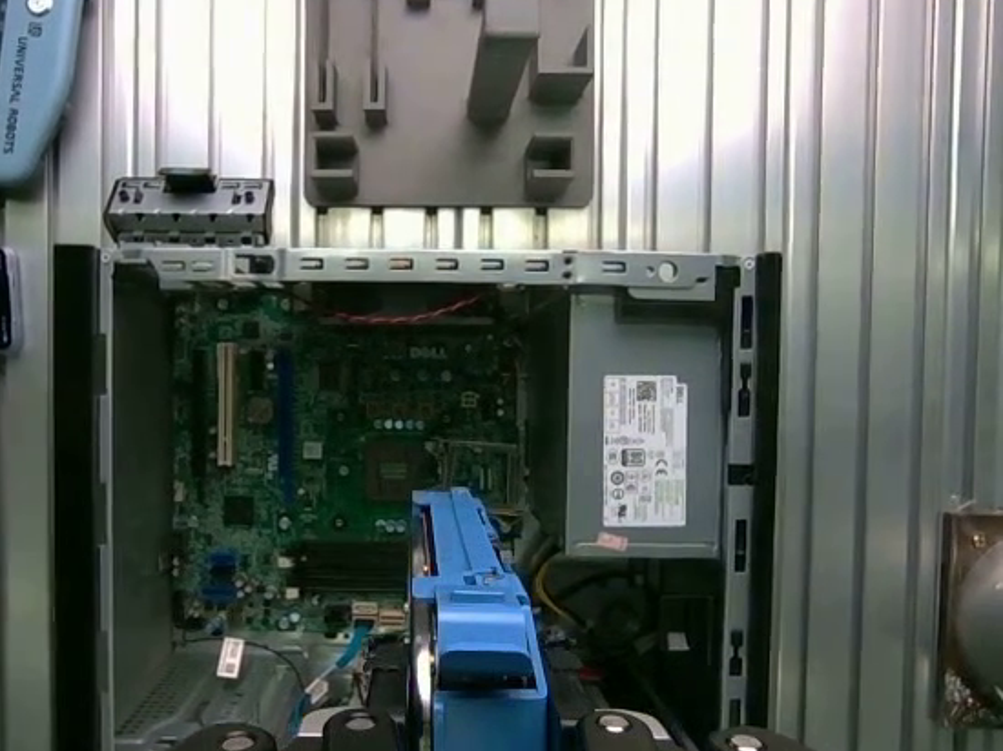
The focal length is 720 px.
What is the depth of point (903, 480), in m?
0.527
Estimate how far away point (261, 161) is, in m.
0.525
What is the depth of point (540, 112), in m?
0.515
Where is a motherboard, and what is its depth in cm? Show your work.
Location: (316, 414)
Endpoints: (175, 462), (522, 462)
Span in the image = 522 - 175 = 347 px
Physical span ≈ 24.5 cm
Distance from the camera = focal length * physical span / span in the image = 720 * 24.5 / 347 = 50.8 cm
